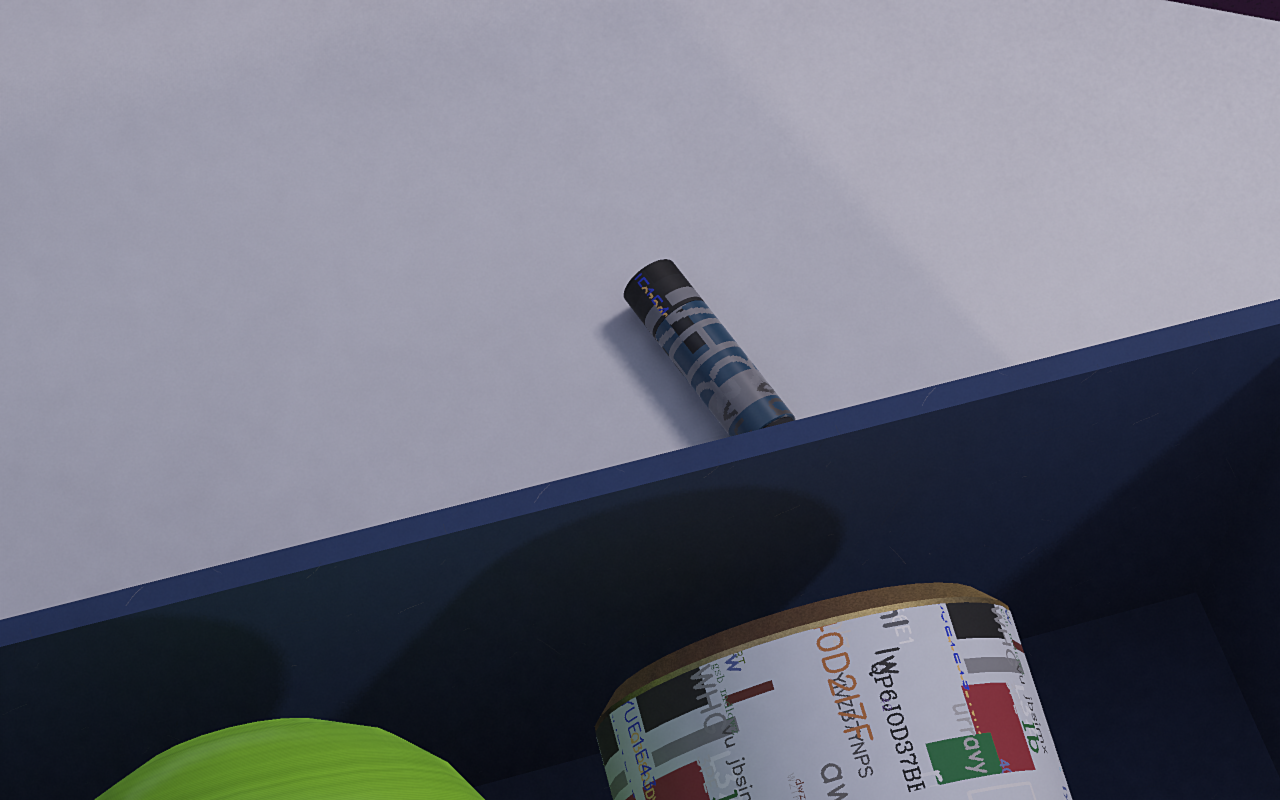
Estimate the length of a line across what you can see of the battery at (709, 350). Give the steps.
Physical size ≈ 1.4 cm
Edges: (682, 372), (729, 335)
Apparent size = sqrt((729 - 682)^2 + (372 - 335)^2) = 60 px
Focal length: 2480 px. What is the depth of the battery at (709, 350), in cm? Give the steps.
Distance from the camera = focal length * physical size / apparent size = 2480 * 1.4 / 60 = 57.9 cm
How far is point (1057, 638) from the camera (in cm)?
54.1
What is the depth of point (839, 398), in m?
0.57
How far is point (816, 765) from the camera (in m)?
0.39
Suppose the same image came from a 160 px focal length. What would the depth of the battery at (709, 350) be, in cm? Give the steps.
Distance from the camera = focal length * physical size / apparent size = 160 * 1.4 / 60 = 3.7 cm
